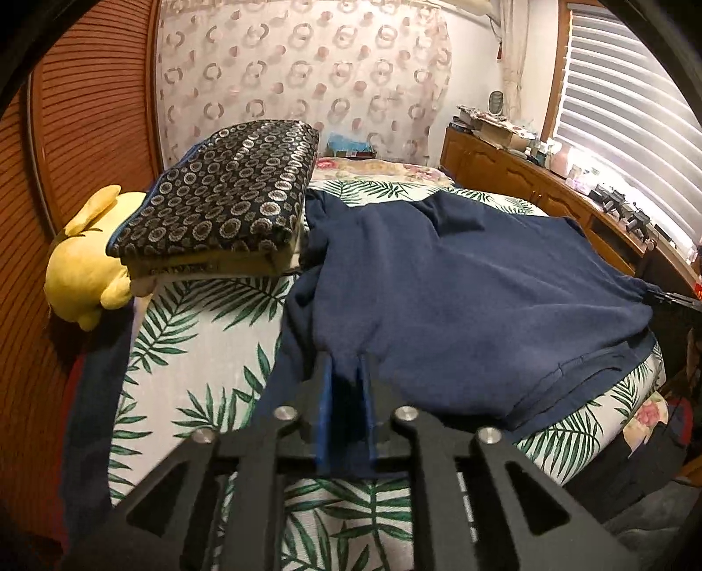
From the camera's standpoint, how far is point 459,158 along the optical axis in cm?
191.0

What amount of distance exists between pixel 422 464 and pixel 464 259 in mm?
232

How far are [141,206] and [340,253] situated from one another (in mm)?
211

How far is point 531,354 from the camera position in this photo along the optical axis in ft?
0.562

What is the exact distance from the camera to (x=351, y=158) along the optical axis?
4.533ft

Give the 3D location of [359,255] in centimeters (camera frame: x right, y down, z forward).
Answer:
(0.8, -2.9, 21.3)

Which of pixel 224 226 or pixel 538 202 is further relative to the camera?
pixel 538 202

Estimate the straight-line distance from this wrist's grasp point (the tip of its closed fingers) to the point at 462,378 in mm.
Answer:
77

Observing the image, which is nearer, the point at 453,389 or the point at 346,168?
the point at 453,389

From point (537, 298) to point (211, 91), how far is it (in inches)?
85.69

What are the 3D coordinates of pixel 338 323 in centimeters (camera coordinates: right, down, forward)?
(-0.6, 1.9, 16.2)

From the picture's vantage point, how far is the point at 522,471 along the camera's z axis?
0.153ft

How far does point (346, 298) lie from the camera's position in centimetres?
18.1

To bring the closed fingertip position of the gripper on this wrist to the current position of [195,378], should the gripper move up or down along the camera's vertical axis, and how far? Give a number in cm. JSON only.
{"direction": "down", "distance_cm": 2.3}

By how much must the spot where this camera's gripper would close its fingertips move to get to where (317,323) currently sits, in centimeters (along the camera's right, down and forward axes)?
(-1.9, -1.6, 2.9)

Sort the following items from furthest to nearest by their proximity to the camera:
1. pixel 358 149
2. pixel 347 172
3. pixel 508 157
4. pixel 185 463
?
pixel 358 149, pixel 508 157, pixel 347 172, pixel 185 463

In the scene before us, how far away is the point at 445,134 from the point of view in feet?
6.551

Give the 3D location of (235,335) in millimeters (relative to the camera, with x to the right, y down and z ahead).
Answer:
(-83, 32, 184)

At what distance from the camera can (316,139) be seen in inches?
14.29

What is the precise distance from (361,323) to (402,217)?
14.8cm

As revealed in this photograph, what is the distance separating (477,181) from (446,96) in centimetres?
82.8

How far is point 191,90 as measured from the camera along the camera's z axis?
1.284 m

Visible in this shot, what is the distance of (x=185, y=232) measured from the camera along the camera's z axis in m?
0.174

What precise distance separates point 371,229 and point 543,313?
0.186 metres

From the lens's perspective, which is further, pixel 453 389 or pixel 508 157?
pixel 508 157

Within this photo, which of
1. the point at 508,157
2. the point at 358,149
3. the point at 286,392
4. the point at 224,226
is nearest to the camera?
the point at 286,392

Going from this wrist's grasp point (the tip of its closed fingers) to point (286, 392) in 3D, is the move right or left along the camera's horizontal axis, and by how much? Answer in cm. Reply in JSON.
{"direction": "left", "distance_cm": 3.6}
